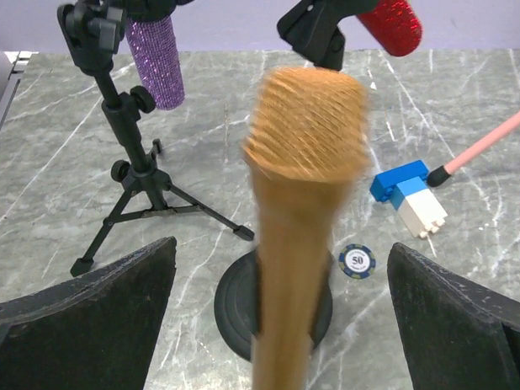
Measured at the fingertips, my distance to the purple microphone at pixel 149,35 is 9.1 in.
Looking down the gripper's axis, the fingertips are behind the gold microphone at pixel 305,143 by 0.7 in.
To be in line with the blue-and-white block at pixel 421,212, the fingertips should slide 5.6 in to the right.
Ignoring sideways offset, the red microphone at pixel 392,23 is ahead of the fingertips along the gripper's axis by 9.0 in.
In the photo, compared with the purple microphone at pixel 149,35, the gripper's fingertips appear lower.
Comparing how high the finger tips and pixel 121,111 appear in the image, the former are lower.
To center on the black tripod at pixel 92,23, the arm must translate left.
